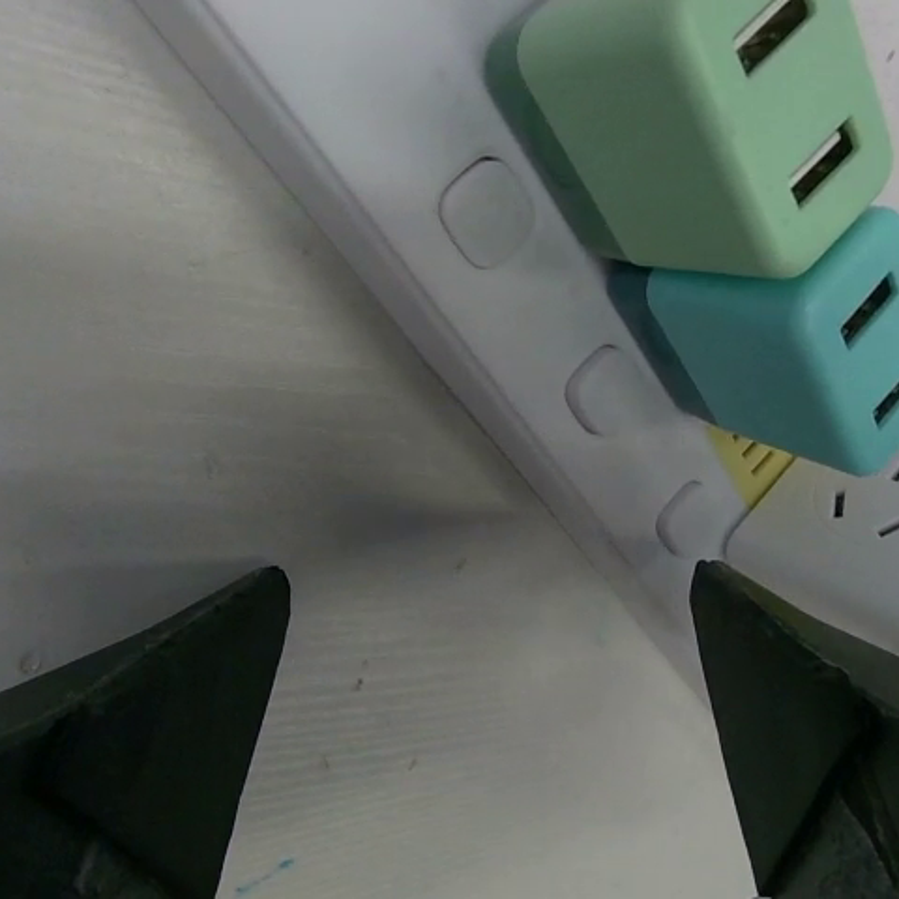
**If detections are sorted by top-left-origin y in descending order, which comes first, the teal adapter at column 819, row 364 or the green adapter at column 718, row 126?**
the teal adapter

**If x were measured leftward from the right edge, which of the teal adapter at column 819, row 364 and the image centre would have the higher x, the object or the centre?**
the centre

